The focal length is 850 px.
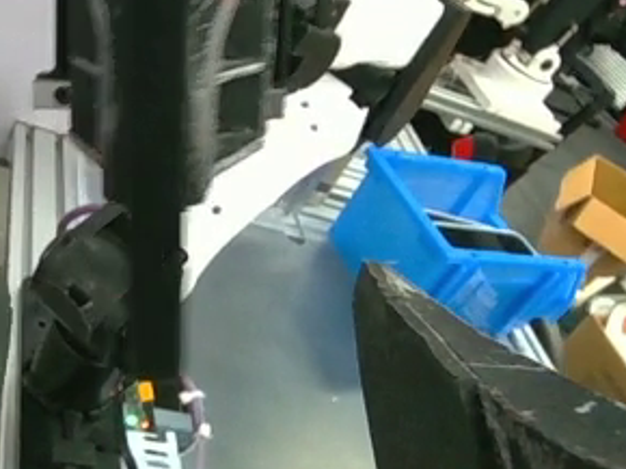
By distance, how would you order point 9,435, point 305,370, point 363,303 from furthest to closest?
1. point 305,370
2. point 9,435
3. point 363,303

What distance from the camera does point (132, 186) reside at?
14.6 centimetres

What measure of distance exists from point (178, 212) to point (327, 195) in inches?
32.88

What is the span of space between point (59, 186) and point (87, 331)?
0.307m

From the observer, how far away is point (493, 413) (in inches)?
3.49

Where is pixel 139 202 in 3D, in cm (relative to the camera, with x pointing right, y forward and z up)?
(-3.1, 14.7, 0.6)

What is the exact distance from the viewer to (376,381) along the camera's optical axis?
0.136 meters

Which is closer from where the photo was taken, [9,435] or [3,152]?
[9,435]

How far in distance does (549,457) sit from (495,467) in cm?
1.2

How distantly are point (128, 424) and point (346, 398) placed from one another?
0.718 feet

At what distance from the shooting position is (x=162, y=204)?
0.148 metres

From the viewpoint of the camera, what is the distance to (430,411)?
0.352 ft

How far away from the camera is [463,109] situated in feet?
4.533

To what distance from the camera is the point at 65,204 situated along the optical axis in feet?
2.419

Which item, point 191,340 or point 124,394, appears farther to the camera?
point 191,340

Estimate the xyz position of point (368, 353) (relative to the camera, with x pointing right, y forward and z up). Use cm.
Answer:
(0.8, 14.1, -1.9)

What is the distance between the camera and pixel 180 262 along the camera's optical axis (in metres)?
0.158

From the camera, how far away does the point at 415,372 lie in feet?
0.376

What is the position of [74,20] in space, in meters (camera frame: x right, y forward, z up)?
(-0.069, 0.233, 0.062)

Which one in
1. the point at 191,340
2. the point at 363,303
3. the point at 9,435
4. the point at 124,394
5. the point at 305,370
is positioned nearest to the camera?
the point at 363,303

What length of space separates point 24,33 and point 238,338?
13.00 inches

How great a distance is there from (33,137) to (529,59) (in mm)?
933

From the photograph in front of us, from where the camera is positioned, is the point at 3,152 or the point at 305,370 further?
the point at 3,152
